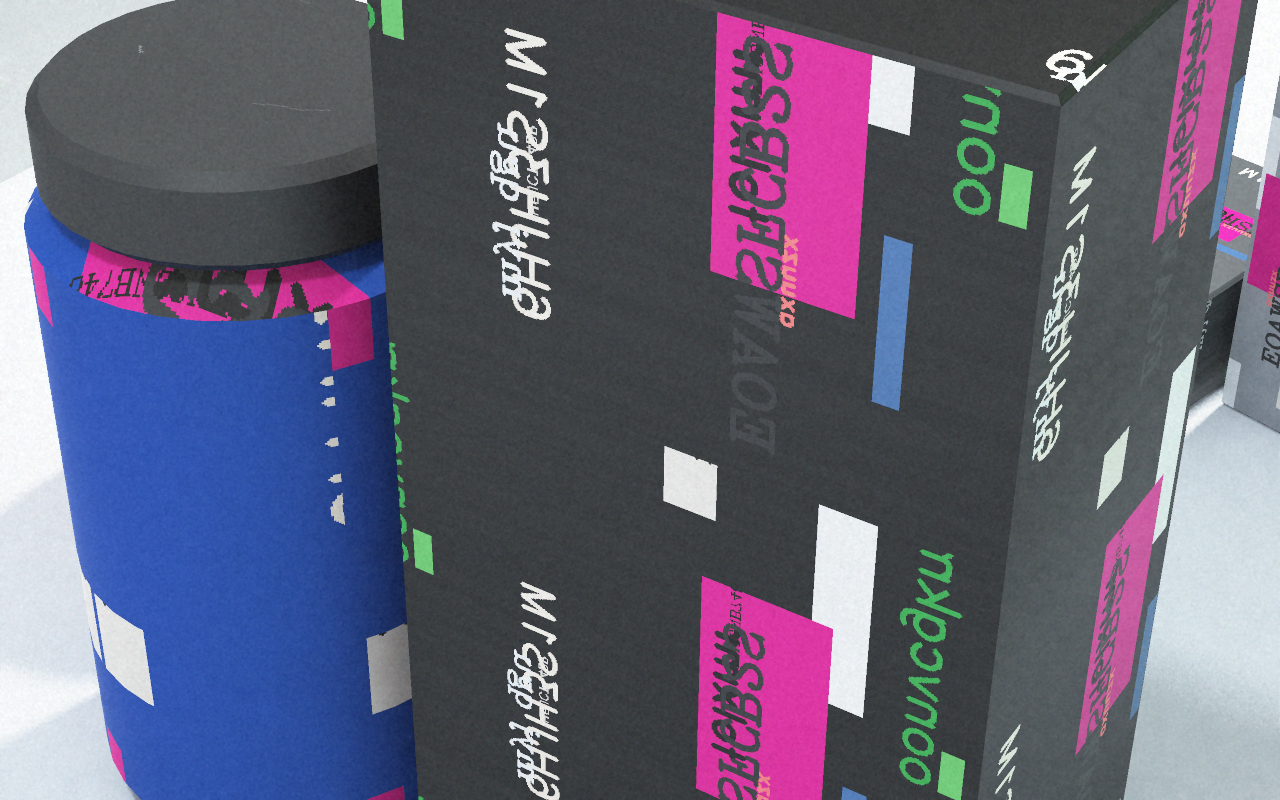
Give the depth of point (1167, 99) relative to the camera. The depth is 0.256 m.
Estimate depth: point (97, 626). Somewhere near 0.359 m.
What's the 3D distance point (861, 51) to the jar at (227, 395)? Best guess: 0.117 m.
